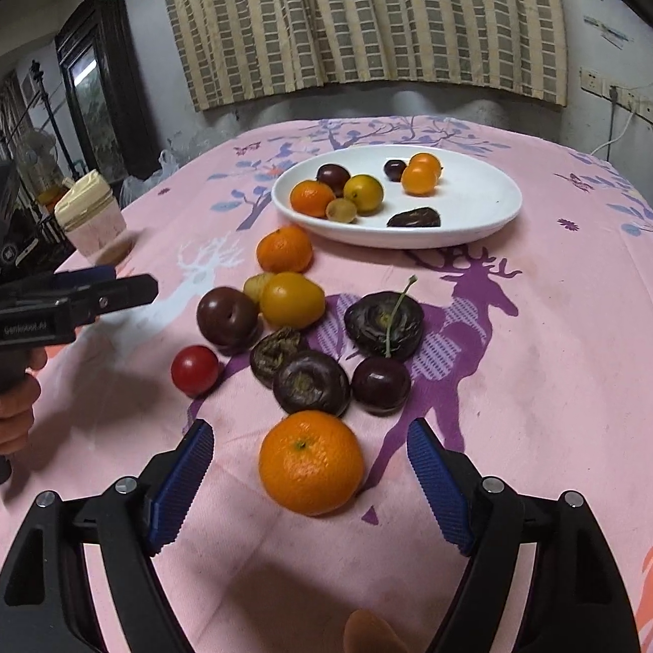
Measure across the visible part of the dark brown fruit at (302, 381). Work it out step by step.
Actual span ≈ 3.7 cm
Edge pixels: (274, 380), (349, 383)
Span in the image = sqrt((349 - 274)^2 + (383 - 380)^2) = 75 px
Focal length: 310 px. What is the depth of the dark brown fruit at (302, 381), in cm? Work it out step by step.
Depth = focal length * actual span / span in the image = 310 * 3.7 / 75 = 15.3 cm
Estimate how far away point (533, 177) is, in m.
0.311
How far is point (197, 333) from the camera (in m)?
0.221
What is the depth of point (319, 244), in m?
0.261
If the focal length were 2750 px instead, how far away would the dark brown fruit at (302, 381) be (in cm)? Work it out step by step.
Depth = focal length * actual span / span in the image = 2750 * 3.7 / 75 = 135.7 cm
